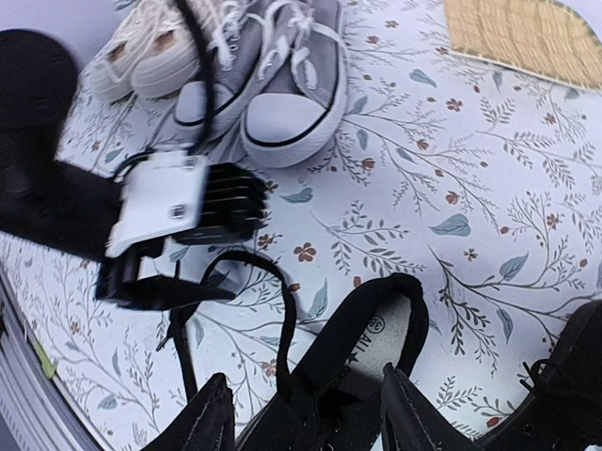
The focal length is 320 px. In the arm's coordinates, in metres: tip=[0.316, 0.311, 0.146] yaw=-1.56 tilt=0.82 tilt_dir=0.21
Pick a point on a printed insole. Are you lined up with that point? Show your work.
Printed insole: pixel (379, 347)
Where the gripper would land if it went straight down: (338, 364)
Gap right in the picture ~ 0.024 m
Gap up in the picture ~ 0.008 m
Picture right, in the arm's axes = (cos(yaw), sin(yaw)) = (cos(-1.56), sin(-1.56)) = (0.011, -1.000)
Picture up, in the arm's axes = (-sin(yaw), cos(yaw)) = (1.000, 0.011)
Move = gap right * picture right + gap up * picture up = 0.024 * (0.011, -1.000) + 0.008 * (1.000, 0.011) = (0.008, -0.024) m
Target = tip + move = (0.316, 0.311) + (0.008, -0.024) = (0.324, 0.287) m
Length of the move = sqrt(0.008**2 + (-0.024)**2) = 0.025 m
Lined up (within 0.02 m)? 0.025 >= 0.02, so no
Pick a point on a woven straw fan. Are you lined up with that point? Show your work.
Woven straw fan: pixel (540, 38)
Where the gripper would land if it went straight down: (338, 364)
Gap right in the picture ~ 0.273 m
Gap up in the picture ~ 0.317 m
Picture right, in the arm's axes = (cos(yaw), sin(yaw)) = (cos(-1.56), sin(-1.56)) = (0.011, -1.000)
Picture up, in the arm's axes = (-sin(yaw), cos(yaw)) = (1.000, 0.011)
Move = gap right * picture right + gap up * picture up = 0.273 * (0.011, -1.000) + 0.317 * (1.000, 0.011) = (0.320, -0.270) m
Target = tip + move = (0.316, 0.311) + (0.320, -0.270) = (0.636, 0.041) m
Length of the move = sqrt(0.320**2 + (-0.270)**2) = 0.419 m
Lined up (within 0.02 m)? 0.419 >= 0.02, so no
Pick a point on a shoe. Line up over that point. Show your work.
Shoe: pixel (295, 116)
Where the gripper would land if it went straight down: (338, 364)
Gap right in the picture ~ -0.025 m
Gap up in the picture ~ 0.185 m
Picture right, in the arm's axes = (cos(yaw), sin(yaw)) = (cos(-1.56), sin(-1.56)) = (0.011, -1.000)
Picture up, in the arm's axes = (-sin(yaw), cos(yaw)) = (1.000, 0.011)
Move = gap right * picture right + gap up * picture up = -0.025 * (0.011, -1.000) + 0.185 * (1.000, 0.011) = (0.185, 0.027) m
Target = tip + move = (0.316, 0.311) + (0.185, 0.027) = (0.501, 0.338) m
Length of the move = sqrt(0.185**2 + 0.027**2) = 0.187 m
Lined up before moving (within 0.02 m)? 0.187 >= 0.02, so no
